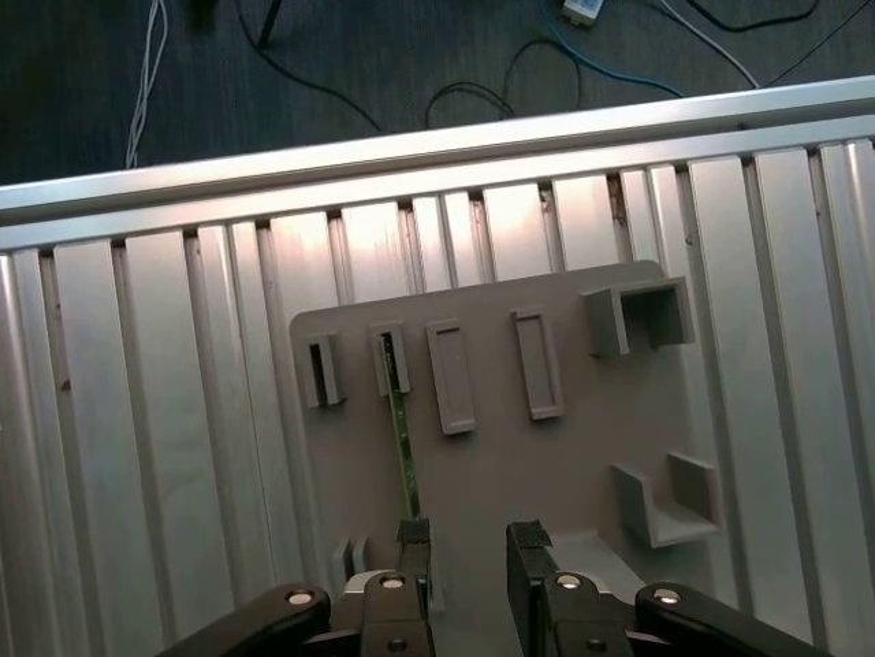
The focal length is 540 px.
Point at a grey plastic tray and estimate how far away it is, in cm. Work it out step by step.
Position in the image: (506, 479)
Edge pixels: (319, 497), (690, 439)
Apparent size = sqrt((690 - 319)^2 + (497 - 439)^2) = 376 px
Real size ≈ 20.5 cm
Depth = focal length * real size / apparent size = 540 * 20.5 / 376 = 29.4 cm
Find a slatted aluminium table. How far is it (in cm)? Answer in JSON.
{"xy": [166, 412], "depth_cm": 29.4}
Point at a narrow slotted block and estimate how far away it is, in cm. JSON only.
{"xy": [393, 359], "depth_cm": 27.2}
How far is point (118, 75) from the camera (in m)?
1.143
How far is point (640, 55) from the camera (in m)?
1.188
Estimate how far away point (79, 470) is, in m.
0.292
